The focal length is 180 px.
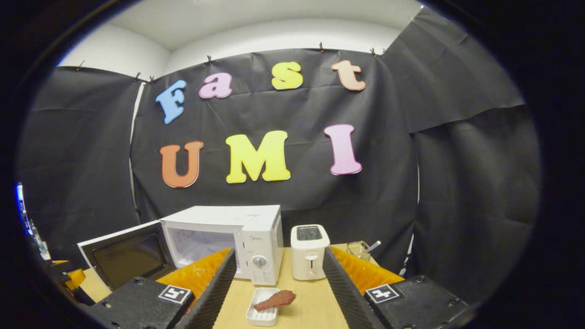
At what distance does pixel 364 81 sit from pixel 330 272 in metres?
1.171

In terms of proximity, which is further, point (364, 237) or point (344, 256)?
point (364, 237)

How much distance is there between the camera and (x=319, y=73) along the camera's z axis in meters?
0.980

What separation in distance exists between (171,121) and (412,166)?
5.013ft

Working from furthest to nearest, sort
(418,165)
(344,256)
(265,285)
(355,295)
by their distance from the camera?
1. (418,165)
2. (265,285)
3. (344,256)
4. (355,295)

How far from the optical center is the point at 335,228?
0.878m

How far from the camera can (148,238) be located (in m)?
0.389

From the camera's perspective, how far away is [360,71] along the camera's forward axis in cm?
95.3

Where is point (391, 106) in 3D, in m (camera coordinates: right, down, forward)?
(0.605, -0.406, 0.893)

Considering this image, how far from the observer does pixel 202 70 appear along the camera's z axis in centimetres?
100.3

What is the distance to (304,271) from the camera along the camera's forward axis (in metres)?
0.474

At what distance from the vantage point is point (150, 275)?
338 millimetres

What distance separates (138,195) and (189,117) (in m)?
0.708

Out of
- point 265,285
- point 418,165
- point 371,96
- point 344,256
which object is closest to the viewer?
point 344,256

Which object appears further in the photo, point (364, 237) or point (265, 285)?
point (364, 237)

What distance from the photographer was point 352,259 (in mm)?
104

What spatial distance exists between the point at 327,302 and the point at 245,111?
1.091 meters

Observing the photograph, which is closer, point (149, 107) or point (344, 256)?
point (344, 256)

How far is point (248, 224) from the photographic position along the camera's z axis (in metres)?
0.490

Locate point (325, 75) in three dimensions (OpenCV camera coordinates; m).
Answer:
(0.224, -0.642, 0.975)

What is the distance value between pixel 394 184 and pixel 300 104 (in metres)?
0.729

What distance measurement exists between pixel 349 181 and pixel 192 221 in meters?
0.761

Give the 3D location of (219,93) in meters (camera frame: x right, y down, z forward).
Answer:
(-0.452, -0.539, 0.990)
